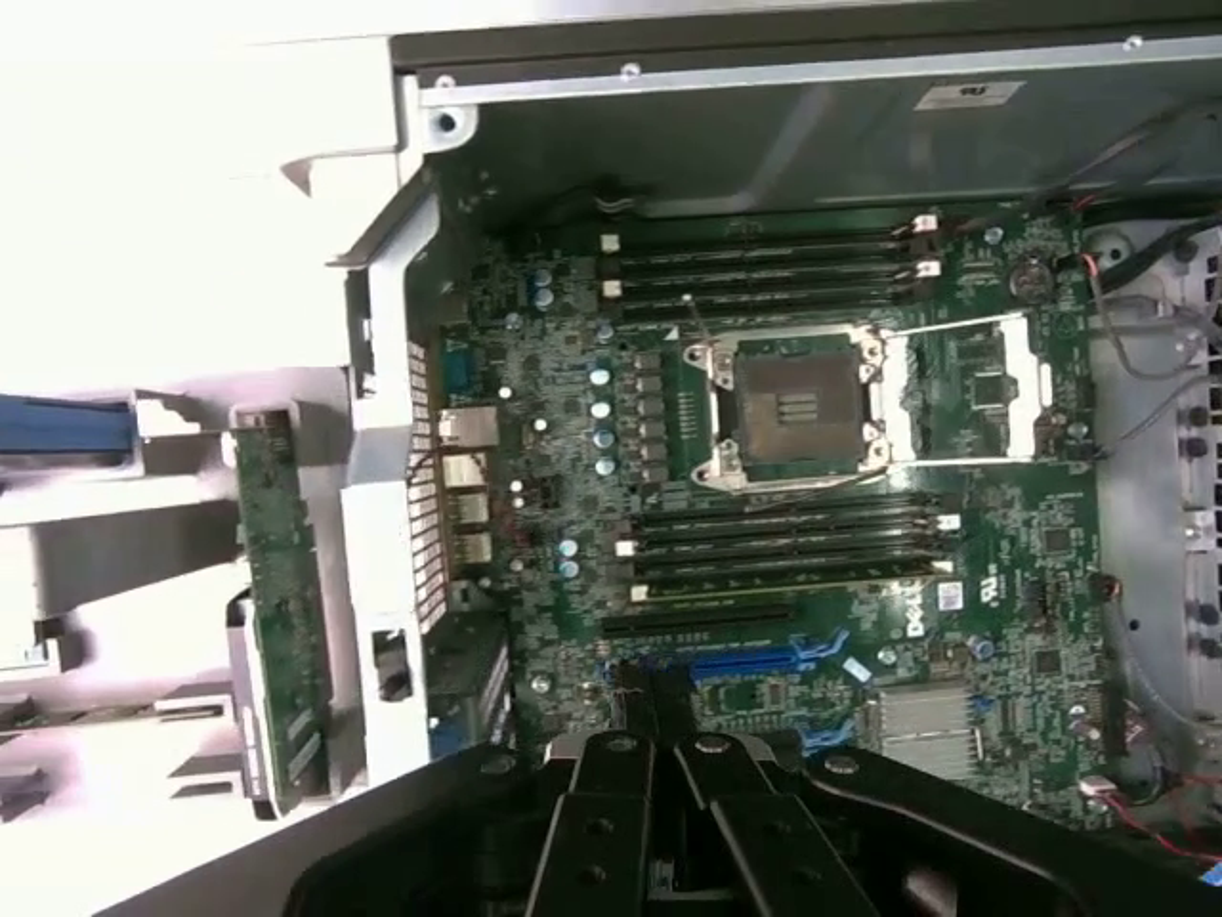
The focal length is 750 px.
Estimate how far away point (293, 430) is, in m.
0.324
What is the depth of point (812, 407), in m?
0.350
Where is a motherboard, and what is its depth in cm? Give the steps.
Pixel: (770, 459)
Opposite edges: (758, 216), (782, 733)
Size in pixels = √((782 - 758)² + (733 - 216)²) = 518 px
Actual size ≈ 24.4 cm
Distance = focal length × actual size / size in pixels = 750 × 24.4 / 518 = 35.3 cm
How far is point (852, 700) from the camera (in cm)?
35.6
